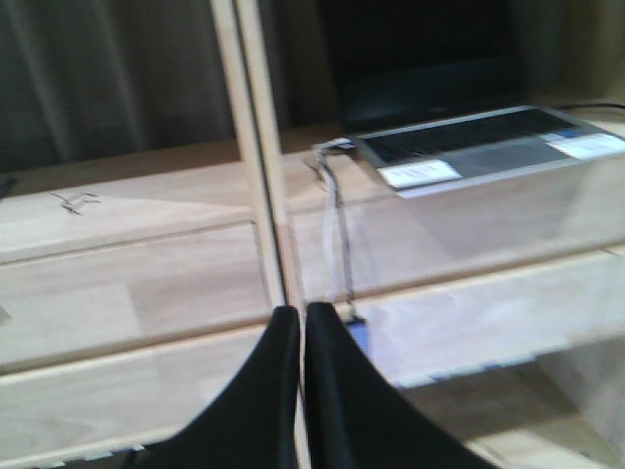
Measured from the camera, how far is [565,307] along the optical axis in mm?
762

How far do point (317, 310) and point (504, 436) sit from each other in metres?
1.119

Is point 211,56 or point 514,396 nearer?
point 211,56

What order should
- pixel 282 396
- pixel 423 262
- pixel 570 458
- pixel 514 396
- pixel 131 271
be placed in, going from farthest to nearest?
pixel 514 396, pixel 570 458, pixel 423 262, pixel 131 271, pixel 282 396

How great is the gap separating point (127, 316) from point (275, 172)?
0.264 metres

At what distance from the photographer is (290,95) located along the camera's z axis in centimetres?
88.3

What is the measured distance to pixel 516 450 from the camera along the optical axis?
104.5 cm

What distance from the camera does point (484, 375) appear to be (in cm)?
121.3

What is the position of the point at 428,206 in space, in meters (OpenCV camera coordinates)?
(0.149, -0.036, 0.643)

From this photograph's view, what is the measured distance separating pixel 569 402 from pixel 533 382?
0.083 meters

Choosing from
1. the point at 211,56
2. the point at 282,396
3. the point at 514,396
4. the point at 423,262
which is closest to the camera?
the point at 282,396

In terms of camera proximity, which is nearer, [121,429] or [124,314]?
[124,314]

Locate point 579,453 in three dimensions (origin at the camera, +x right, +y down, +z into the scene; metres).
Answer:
(0.529, 0.434, 1.025)

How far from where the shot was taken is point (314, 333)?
0.101m

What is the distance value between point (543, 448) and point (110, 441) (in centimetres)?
83.3

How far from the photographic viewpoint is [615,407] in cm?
99.4

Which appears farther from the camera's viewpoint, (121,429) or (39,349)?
(121,429)

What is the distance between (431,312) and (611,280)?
0.280 metres

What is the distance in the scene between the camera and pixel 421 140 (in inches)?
27.45

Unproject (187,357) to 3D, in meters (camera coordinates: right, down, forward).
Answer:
(-0.168, 0.166, 0.676)

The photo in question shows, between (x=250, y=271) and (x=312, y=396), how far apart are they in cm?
54.2

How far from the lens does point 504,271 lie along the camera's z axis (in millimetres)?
722

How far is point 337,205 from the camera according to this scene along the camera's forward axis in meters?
0.614
